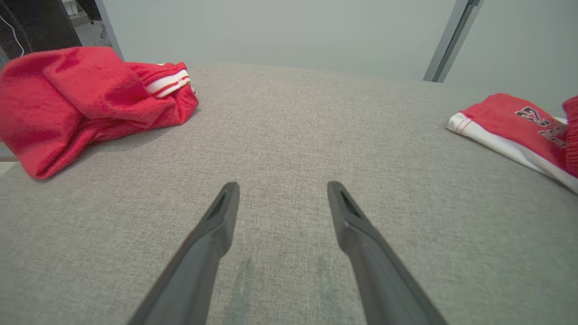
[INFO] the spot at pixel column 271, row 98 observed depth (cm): 28.3
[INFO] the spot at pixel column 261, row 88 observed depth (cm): 30.6
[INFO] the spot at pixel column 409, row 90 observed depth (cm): 32.9
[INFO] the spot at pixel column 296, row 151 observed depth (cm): 20.7
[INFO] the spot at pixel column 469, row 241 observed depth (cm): 15.1
